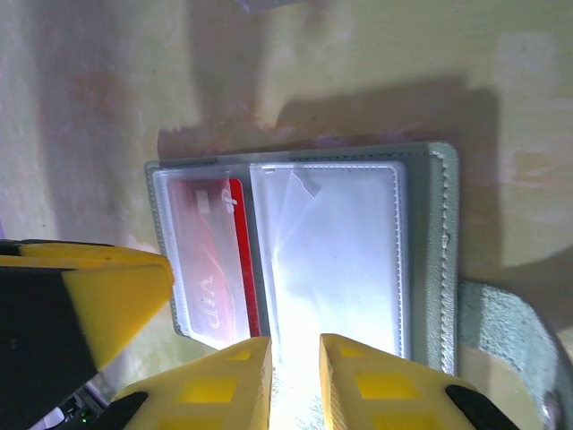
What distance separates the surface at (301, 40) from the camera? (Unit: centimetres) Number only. 12
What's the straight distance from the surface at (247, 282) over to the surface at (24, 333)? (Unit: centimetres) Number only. 8
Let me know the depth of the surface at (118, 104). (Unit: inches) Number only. 8
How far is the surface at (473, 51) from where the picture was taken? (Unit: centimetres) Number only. 9
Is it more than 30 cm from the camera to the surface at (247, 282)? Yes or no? No.
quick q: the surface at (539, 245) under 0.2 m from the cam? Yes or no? Yes.
